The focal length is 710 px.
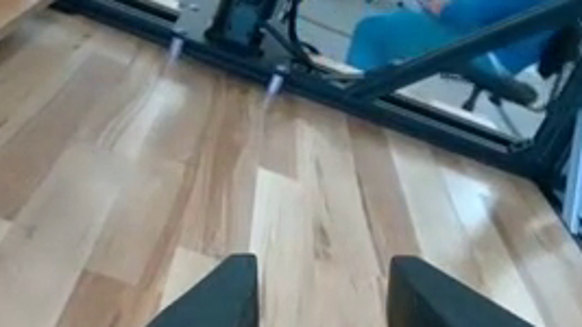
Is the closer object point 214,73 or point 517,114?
point 214,73

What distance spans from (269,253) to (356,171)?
19.3cm

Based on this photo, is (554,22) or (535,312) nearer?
(535,312)

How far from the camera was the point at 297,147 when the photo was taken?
2.040ft

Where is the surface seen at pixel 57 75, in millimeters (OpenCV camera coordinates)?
(-187, -71, 561)

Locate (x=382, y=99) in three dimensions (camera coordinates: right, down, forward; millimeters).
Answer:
(100, -70, 778)

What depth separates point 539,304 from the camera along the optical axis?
1.740 feet

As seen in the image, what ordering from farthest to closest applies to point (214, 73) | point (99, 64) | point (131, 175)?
1. point (214, 73)
2. point (99, 64)
3. point (131, 175)

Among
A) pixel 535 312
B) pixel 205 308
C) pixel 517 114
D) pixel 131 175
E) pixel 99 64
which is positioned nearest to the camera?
pixel 205 308

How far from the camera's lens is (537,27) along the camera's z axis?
2.344ft

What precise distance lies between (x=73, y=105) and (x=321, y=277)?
0.755 ft

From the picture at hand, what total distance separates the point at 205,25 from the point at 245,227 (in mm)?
342

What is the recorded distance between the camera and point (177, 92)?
24.63 inches

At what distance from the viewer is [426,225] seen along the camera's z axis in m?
0.578

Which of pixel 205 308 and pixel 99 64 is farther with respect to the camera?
pixel 99 64

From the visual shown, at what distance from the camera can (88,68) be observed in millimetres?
598

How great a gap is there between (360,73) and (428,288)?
2.279 ft

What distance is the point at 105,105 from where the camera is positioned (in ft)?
1.793

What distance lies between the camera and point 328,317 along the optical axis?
413 millimetres

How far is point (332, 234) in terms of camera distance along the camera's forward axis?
0.502 metres

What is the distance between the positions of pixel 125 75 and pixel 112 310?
313 mm

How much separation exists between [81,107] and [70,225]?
157mm

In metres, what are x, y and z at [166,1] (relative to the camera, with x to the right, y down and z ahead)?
(-0.141, -0.183, 0.794)
